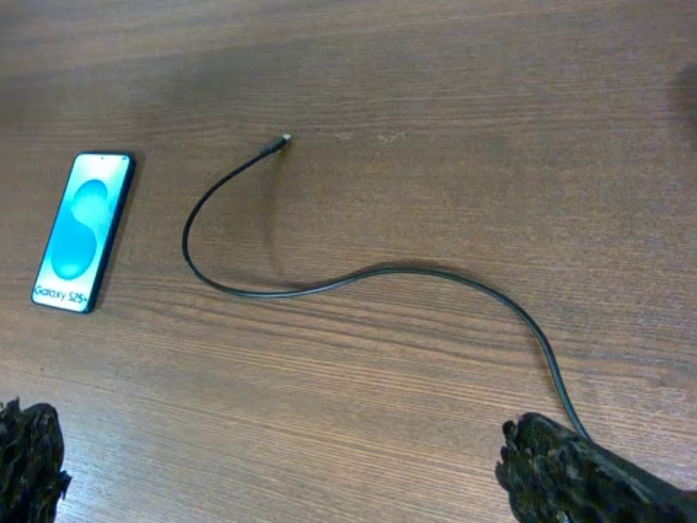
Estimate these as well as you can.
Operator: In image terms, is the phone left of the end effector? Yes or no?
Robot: yes
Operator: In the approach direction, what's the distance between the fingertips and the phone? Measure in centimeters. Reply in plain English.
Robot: About 34.3 cm along the axis.
